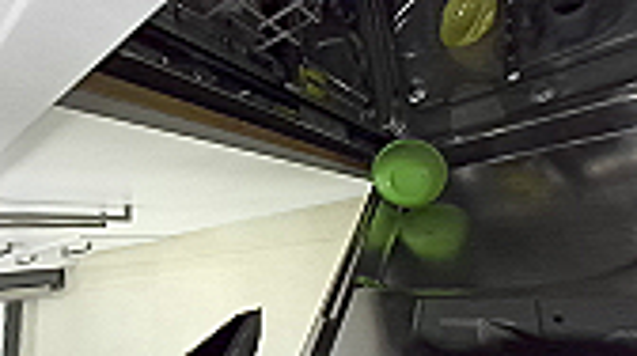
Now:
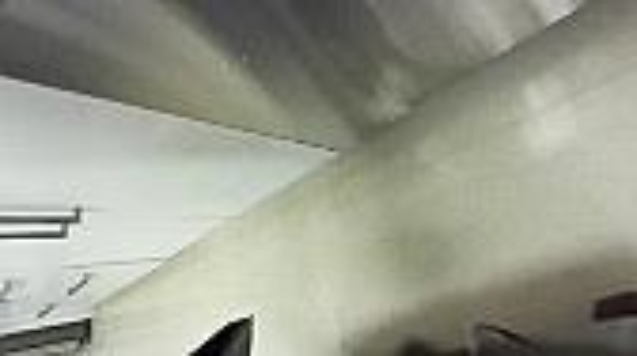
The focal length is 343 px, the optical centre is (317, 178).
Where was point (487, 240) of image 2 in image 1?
hidden
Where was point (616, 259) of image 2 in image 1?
out of view
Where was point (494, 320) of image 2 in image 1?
out of view
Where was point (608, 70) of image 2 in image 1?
out of view
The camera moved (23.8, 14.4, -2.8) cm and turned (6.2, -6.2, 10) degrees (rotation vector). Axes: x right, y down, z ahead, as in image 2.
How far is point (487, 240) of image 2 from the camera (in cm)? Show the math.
Same point in image 1: hidden, so can't triangulate
Depth: about 69.1 cm
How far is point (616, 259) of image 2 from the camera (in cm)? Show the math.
Same point in image 1: out of view, so can't triangulate
Depth: about 55.2 cm
